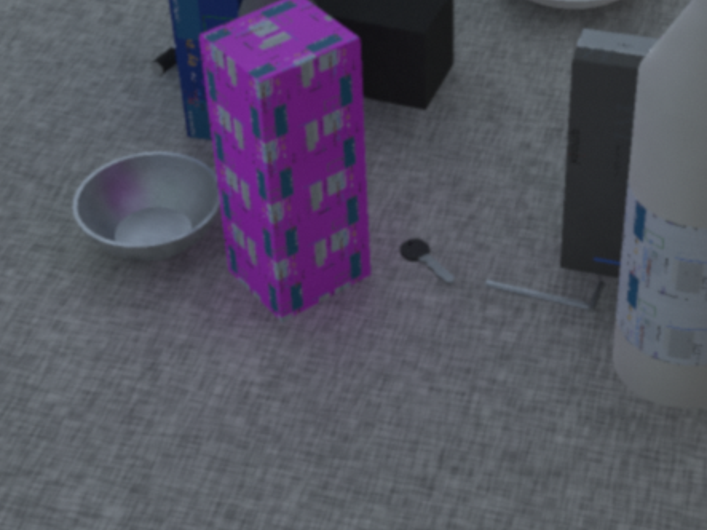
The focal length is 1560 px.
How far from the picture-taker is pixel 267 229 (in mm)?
1044

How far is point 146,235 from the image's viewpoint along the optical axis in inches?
45.79

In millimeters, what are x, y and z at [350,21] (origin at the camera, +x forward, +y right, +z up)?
(1239, -3, 194)

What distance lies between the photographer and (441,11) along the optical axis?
1.247m

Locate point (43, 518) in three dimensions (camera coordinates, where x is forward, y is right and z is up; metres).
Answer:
(0.976, -0.190, -0.155)

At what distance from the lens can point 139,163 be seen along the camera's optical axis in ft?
3.883

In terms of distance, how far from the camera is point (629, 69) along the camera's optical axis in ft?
3.253

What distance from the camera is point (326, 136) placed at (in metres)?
1.018

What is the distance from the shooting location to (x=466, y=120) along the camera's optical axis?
4.126 ft

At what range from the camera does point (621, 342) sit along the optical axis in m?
1.022

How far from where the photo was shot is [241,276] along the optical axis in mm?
1119

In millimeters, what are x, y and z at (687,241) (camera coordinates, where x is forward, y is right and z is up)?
(925, 198, 14)
